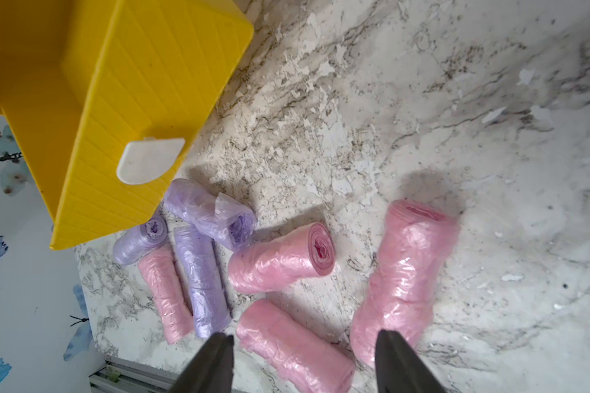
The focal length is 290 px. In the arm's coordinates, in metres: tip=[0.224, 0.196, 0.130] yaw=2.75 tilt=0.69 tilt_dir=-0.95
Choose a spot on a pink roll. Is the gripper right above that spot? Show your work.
Pink roll: at (307, 362)
Where the gripper would land: (389, 261)
Error right in the picture ≈ -0.059 m
Error up in the picture ≈ -0.088 m
Picture right, in the arm's axes = (cos(yaw), sin(yaw)) = (cos(2.75), sin(2.75)) = (-0.924, 0.382)
Picture up, in the arm's axes = (-sin(yaw), cos(yaw)) = (-0.382, -0.924)
Move = error right · picture right + error up · picture up = -0.059 · (-0.924, 0.382) + (-0.088) · (-0.382, -0.924) = (0.088, 0.059) m
Goal = tip + move = (0.224, 0.196) + (0.088, 0.059) = (0.312, 0.255) m
Length of the move = √(0.088² + 0.059²) = 0.106 m
Lined up (within 0.02 m)? 0.106 ≥ 0.02, so no
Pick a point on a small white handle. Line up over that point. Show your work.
Small white handle: at (148, 157)
Where the gripper would land: (389, 261)
Error right in the picture ≈ -0.117 m
Error up in the picture ≈ 0.056 m
Picture right, in the arm's axes = (cos(yaw), sin(yaw)) = (cos(2.75), sin(2.75)) = (-0.924, 0.382)
Picture up, in the arm's axes = (-sin(yaw), cos(yaw)) = (-0.382, -0.924)
Move = error right · picture right + error up · picture up = -0.117 · (-0.924, 0.382) + 0.056 · (-0.382, -0.924) = (0.087, -0.096) m
Goal = tip + move = (0.224, 0.196) + (0.087, -0.096) = (0.311, 0.100) m
Length of the move = √(0.087² + (-0.096)²) = 0.130 m
Lined up before the move (within 0.02 m)? 0.130 ≥ 0.02, so no
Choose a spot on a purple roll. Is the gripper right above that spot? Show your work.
Purple roll: at (194, 245)
Where the gripper would land: (389, 261)
Error right in the picture ≈ -0.200 m
Error up in the picture ≈ -0.032 m (as if seen from straight overhead; perspective puts the point's pixel above the landing spot)
Picture right, in the arm's axes = (cos(yaw), sin(yaw)) = (cos(2.75), sin(2.75)) = (-0.924, 0.382)
Picture up, in the arm's axes = (-sin(yaw), cos(yaw)) = (-0.382, -0.924)
Move = error right · picture right + error up · picture up = -0.200 · (-0.924, 0.382) + (-0.032) · (-0.382, -0.924) = (0.197, -0.047) m
Goal = tip + move = (0.224, 0.196) + (0.197, -0.047) = (0.421, 0.149) m
Length of the move = √(0.197² + (-0.047)²) = 0.203 m
Lined up (within 0.02 m)? 0.203 ≥ 0.02, so no
